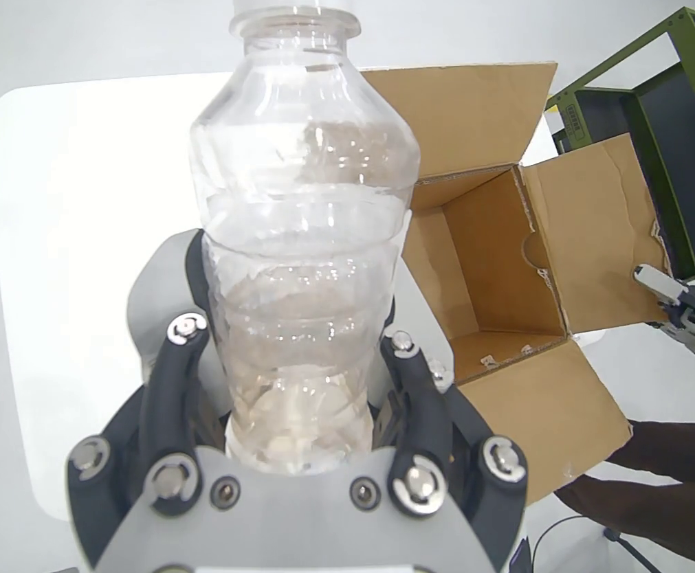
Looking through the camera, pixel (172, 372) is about 3.0 inches away.
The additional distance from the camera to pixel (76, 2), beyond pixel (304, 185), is 34.7 inches.
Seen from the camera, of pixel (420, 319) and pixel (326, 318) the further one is pixel (420, 319).
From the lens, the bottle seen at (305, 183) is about 3.0 inches away.
